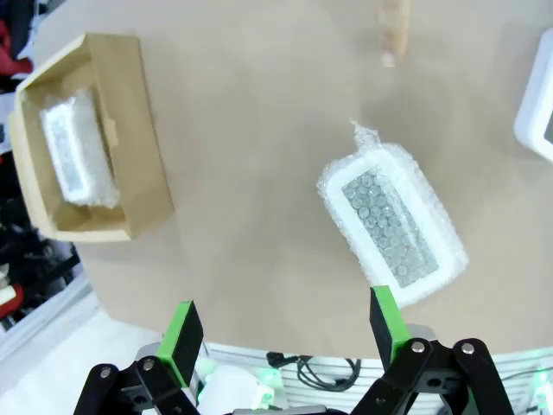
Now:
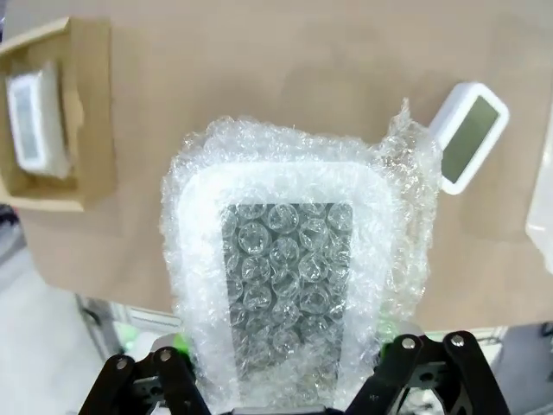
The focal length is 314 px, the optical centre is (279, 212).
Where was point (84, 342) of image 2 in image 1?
hidden
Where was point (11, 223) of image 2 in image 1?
hidden
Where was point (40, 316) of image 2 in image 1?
[123, 350]
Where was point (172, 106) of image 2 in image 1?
[219, 111]
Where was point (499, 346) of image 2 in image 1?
out of view
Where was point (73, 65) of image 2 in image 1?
[97, 81]
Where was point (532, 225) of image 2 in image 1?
out of view
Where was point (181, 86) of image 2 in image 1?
[224, 87]
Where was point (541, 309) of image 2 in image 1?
out of view
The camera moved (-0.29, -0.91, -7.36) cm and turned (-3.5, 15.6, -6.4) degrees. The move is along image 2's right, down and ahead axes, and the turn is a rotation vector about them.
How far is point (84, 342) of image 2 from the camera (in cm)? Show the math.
Same point in image 1: hidden, so can't triangulate
Depth by eye ≈ 167.1 cm
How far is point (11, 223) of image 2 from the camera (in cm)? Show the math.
Same point in image 1: hidden, so can't triangulate
Depth by eye ≈ 151.0 cm
